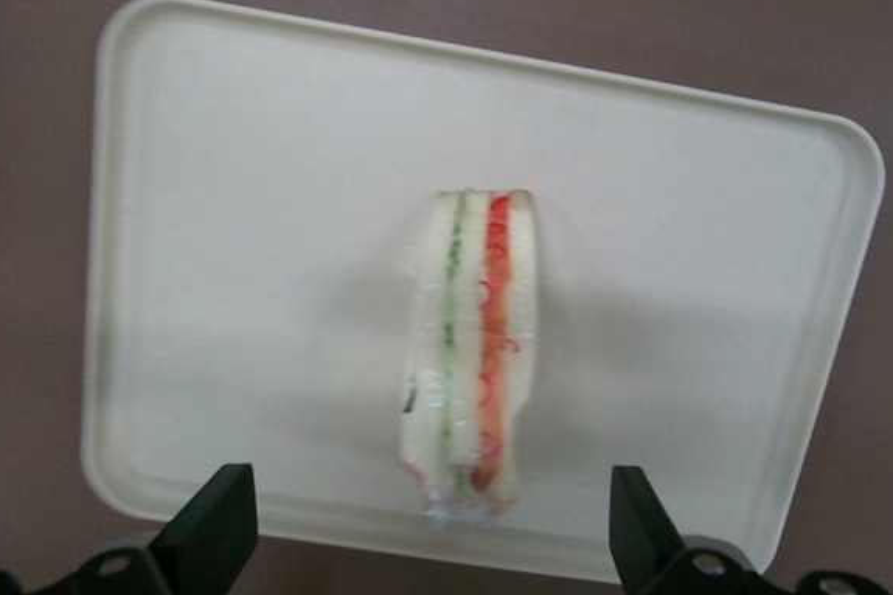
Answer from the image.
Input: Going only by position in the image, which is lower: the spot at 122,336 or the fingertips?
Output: the fingertips
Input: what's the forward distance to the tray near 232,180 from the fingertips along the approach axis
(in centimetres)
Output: 15.0
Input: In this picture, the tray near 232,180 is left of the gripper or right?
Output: left
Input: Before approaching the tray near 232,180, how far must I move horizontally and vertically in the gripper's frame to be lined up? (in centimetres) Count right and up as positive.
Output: (-11.1, 7.9)
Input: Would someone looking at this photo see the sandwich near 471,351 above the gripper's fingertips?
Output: yes
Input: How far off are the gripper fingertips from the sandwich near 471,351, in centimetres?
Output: 9.3
